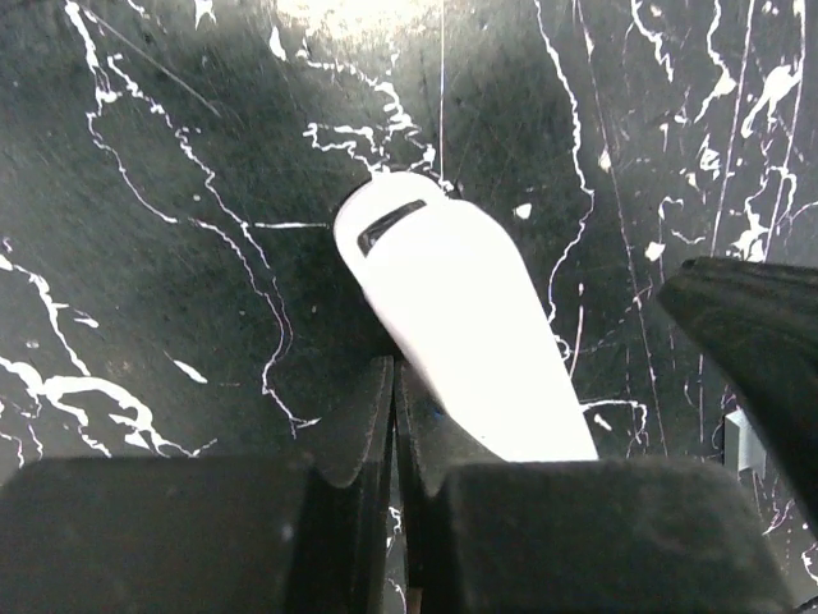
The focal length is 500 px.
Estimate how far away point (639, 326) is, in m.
0.168
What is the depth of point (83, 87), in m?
0.105
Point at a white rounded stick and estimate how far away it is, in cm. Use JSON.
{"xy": [444, 280], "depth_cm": 9.1}
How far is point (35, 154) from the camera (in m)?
0.108
